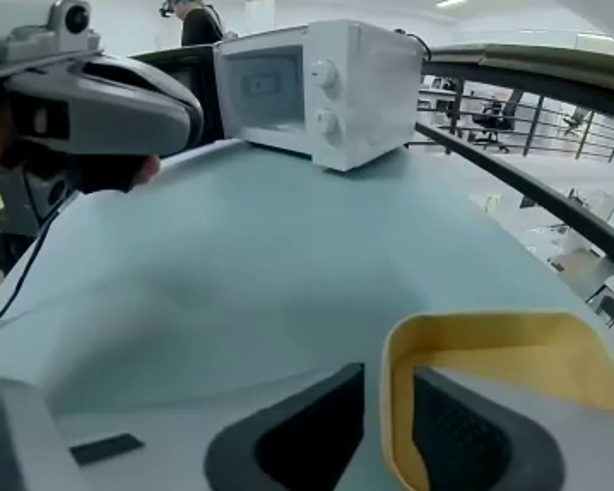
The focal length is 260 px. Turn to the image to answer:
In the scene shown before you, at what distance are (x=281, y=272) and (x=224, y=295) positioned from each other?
0.196ft

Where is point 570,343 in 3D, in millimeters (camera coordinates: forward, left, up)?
(106, -167, -70)

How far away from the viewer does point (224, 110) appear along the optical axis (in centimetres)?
64.4

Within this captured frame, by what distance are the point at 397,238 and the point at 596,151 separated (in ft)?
17.58

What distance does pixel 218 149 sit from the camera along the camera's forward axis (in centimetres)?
66.1

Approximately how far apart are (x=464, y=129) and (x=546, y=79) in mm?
2720

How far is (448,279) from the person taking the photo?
0.768ft

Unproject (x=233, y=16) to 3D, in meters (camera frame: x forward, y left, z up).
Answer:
(4.391, 1.835, 4.537)

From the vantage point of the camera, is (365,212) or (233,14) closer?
(365,212)

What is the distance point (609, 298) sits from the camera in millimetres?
2639

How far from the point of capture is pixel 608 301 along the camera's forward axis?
2.67 m

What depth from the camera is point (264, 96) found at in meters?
0.64

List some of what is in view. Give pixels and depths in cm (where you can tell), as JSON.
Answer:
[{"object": "container", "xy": [532, 365]}, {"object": "microwave", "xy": [317, 89], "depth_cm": 38.9}]

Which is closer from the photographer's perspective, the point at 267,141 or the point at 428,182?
the point at 428,182

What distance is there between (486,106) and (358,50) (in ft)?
11.06

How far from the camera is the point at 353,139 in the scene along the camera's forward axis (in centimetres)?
41.5

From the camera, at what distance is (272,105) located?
648 millimetres

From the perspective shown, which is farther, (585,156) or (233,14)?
(233,14)
